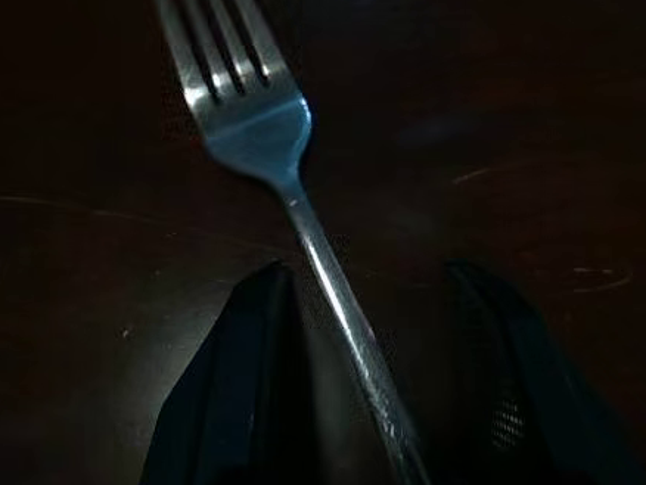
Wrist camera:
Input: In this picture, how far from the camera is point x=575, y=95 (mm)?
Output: 127 mm.
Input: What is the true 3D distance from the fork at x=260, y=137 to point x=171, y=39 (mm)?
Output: 35 mm.
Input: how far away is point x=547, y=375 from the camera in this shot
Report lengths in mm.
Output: 75 mm.
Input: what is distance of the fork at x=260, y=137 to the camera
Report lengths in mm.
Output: 119 mm.
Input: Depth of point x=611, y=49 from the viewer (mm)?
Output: 131 mm.
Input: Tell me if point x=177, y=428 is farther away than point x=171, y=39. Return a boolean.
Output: False
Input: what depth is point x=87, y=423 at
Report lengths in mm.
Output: 103 mm.
